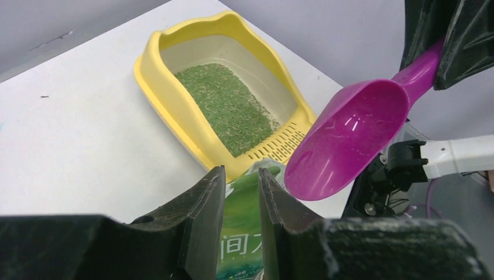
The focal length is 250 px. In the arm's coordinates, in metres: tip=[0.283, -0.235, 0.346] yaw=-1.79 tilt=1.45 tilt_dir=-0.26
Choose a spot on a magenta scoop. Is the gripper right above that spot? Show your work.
Magenta scoop: at (359, 122)
Going straight down, the gripper lands at: (187, 252)
Offset right in the image ≈ 0.096 m
Offset up in the image ≈ 0.057 m
Image right, in the arm's axes = (cos(yaw), sin(yaw)) = (cos(-1.79), sin(-1.79)) = (-0.217, -0.976)
Image up, in the arm's axes = (-sin(yaw), cos(yaw)) = (0.976, -0.217)
Move = offset right * image right + offset up * image up = 0.096 * (-0.217, -0.976) + 0.057 * (0.976, -0.217) = (0.035, -0.106) m
Goal = tip + move = (0.283, -0.235) + (0.035, -0.106) = (0.318, -0.341) m
Length of the move = sqrt(0.035^2 + (-0.106)^2) = 0.112 m
Lined up (within 0.02 m)? 0.112 >= 0.02, so no
